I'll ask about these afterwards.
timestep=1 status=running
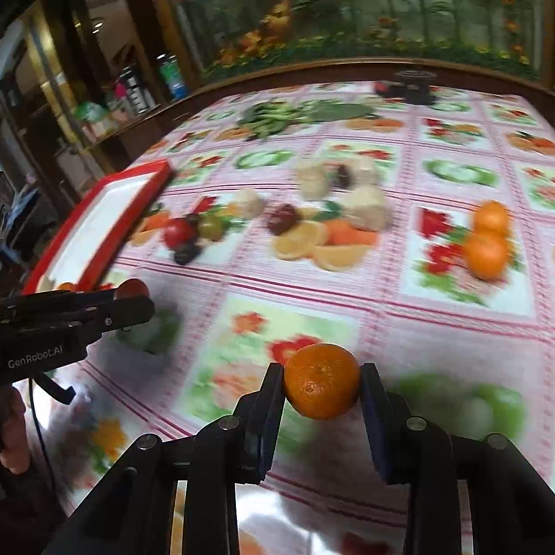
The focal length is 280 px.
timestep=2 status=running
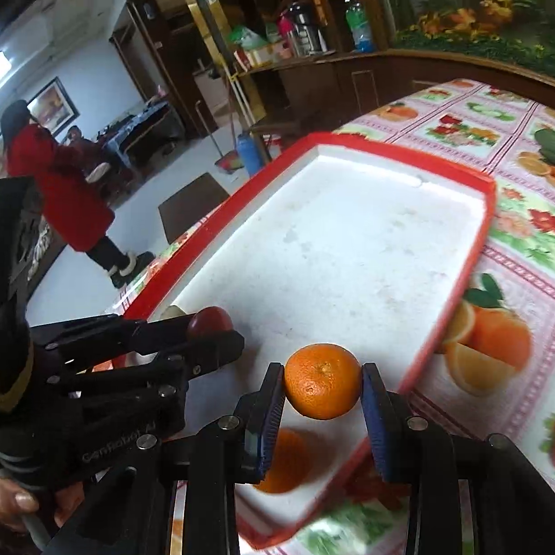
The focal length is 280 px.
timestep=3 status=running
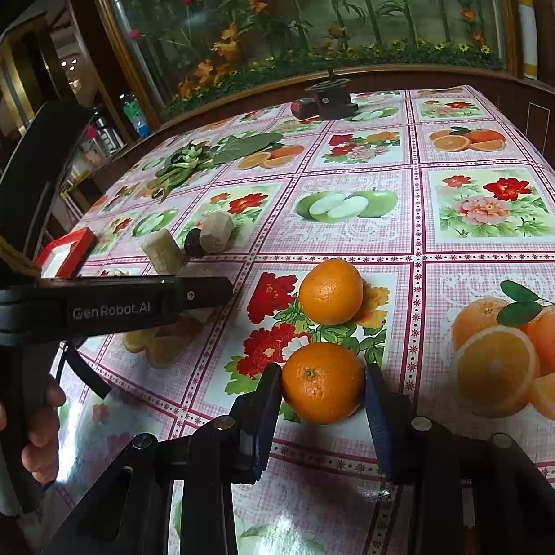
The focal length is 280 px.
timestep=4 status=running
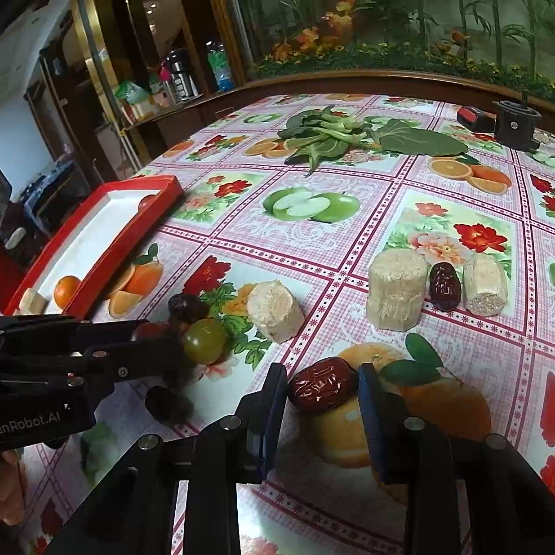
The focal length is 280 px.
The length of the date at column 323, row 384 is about 3.1 cm.
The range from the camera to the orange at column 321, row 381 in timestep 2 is 10.3 cm.
